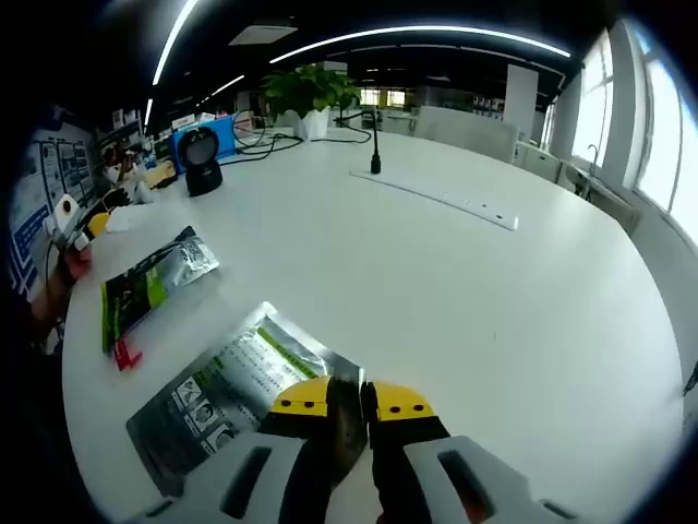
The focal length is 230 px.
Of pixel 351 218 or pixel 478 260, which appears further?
pixel 351 218

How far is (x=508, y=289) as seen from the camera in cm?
18.3

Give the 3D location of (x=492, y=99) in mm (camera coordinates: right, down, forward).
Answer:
(2919, -3809, 3534)

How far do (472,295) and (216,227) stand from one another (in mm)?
308

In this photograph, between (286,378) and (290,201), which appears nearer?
(286,378)

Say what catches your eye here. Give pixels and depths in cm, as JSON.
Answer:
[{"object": "black scanner", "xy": [200, 164], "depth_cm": 32.9}, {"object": "silver pouch", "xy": [235, 381], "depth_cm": 11.3}, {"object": "white tabletop", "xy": [458, 285], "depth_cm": 18.7}]

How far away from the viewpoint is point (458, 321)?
0.159 metres

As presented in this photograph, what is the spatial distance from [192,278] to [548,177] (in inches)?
107.04

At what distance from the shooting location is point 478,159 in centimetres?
59.9

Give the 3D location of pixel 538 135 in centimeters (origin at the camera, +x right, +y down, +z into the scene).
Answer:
(412.8, -313.5, 356.2)

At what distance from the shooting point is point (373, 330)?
154 millimetres

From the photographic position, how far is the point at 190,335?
138mm

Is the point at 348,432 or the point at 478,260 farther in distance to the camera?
the point at 478,260

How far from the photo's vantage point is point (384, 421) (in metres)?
0.069

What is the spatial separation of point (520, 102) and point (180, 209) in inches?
211.00

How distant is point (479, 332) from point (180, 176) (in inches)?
32.92

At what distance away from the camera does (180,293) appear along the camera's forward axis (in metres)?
0.170

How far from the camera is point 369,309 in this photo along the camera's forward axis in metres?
0.168
